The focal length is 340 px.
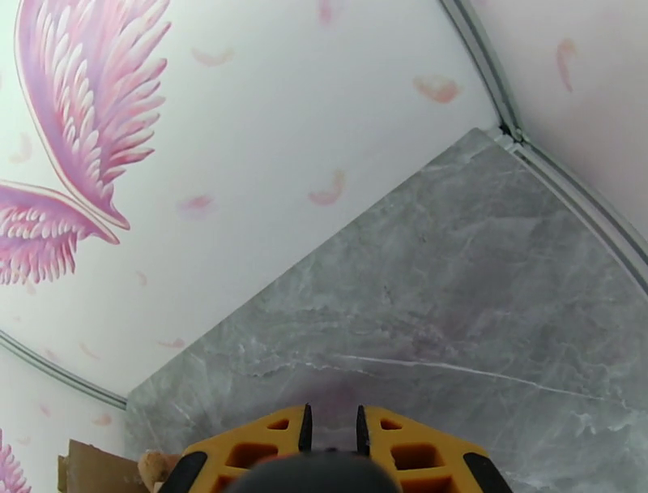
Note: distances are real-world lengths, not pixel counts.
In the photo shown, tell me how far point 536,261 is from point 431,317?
0.457ft

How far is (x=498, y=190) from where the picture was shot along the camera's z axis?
1.341ft

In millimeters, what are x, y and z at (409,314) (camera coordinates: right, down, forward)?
(92, 81, 402)

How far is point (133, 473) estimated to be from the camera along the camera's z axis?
1.387 ft

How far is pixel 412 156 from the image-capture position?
510 mm

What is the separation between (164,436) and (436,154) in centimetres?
77.4

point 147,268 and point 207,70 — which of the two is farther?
point 147,268

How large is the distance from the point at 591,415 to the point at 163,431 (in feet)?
2.52

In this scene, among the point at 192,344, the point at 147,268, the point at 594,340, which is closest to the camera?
the point at 594,340

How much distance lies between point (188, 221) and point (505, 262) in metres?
0.45

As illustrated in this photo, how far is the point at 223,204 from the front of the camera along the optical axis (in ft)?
1.63

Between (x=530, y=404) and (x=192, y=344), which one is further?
(x=192, y=344)

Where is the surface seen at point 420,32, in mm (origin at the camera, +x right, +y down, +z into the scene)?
(119, -292, 383)

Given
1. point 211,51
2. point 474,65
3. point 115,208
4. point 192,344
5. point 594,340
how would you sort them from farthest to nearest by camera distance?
1. point 192,344
2. point 115,208
3. point 474,65
4. point 211,51
5. point 594,340

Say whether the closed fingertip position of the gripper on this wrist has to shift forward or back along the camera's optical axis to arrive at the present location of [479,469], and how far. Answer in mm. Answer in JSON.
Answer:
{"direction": "back", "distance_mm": 37}

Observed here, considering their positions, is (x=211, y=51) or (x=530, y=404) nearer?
(x=530, y=404)

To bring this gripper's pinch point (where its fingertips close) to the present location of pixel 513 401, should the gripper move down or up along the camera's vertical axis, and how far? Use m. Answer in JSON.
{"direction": "down", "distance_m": 0.099}

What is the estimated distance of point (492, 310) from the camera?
0.33m

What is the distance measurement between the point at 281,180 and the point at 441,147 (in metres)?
0.25

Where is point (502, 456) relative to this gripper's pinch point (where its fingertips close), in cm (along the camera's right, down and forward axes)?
(15.6, 14.7, 15.1)

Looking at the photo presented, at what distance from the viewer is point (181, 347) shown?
2.269 ft

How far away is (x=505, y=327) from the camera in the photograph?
0.32 m

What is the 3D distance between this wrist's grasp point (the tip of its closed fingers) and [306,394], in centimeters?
37.4

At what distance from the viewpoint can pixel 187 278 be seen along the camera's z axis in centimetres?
57.3

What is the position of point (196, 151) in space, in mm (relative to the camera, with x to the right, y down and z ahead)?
(-191, -133, 435)

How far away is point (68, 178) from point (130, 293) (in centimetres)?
26.2

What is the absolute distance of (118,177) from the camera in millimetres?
426
